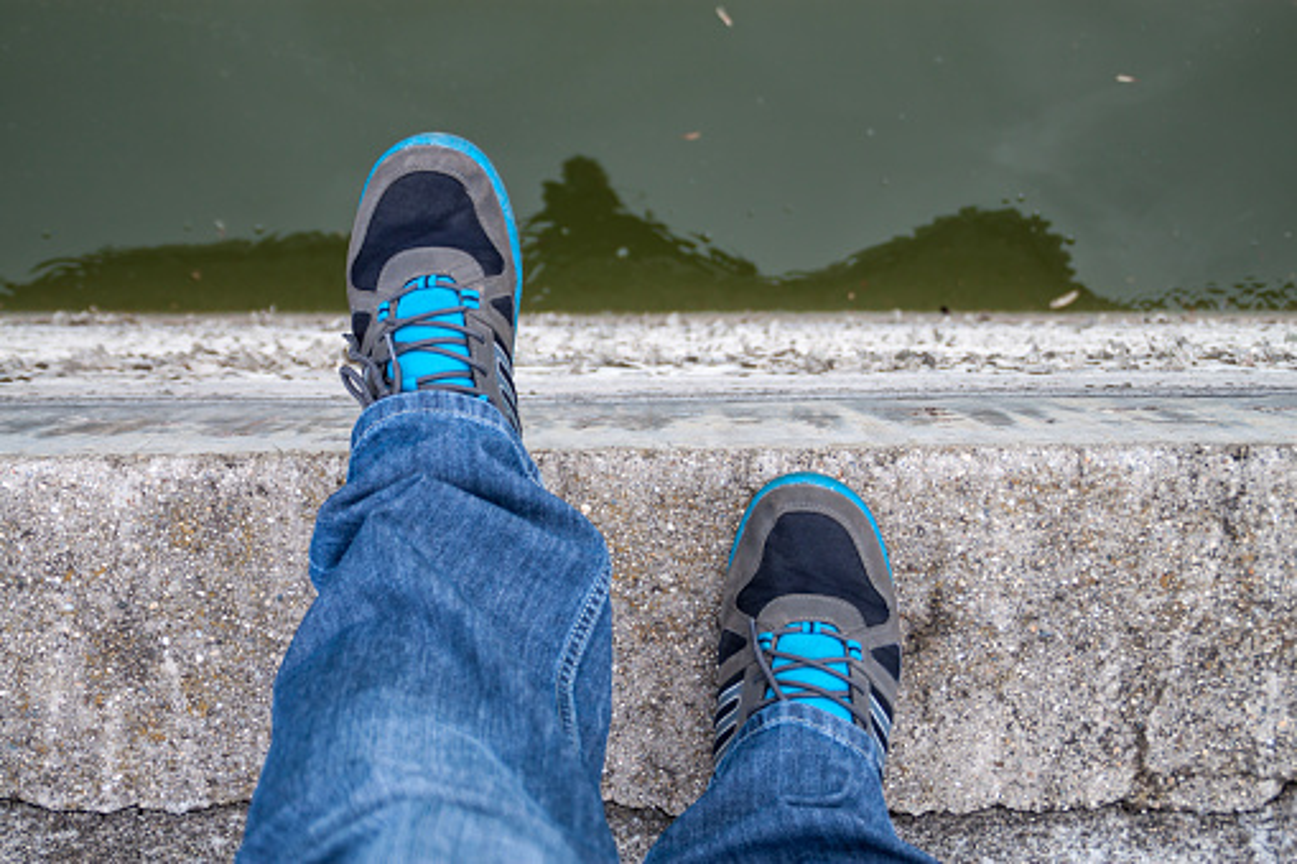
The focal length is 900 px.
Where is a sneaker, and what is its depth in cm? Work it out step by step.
Position in the image: (434, 276)
Edge pixels: (434, 133), (434, 388)
Size in pixels = 388 - 133 = 255 px
Real size: about 16.7 cm
Distance = focal length * real size / size in pixels = 900 * 16.7 / 255 = 58.9 cm
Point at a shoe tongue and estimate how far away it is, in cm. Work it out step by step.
Position in the image: (431, 330)
Edge pixels: (429, 276), (439, 383)
Size in pixels = sqrt((439 - 429)^2 + (383 - 276)^2) = 107 px
Real size: about 6.9 cm
Distance = focal length * real size / size in pixels = 900 * 6.9 / 107 = 58.0 cm
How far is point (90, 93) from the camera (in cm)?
85.5
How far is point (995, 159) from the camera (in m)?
0.868
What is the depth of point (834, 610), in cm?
57.8
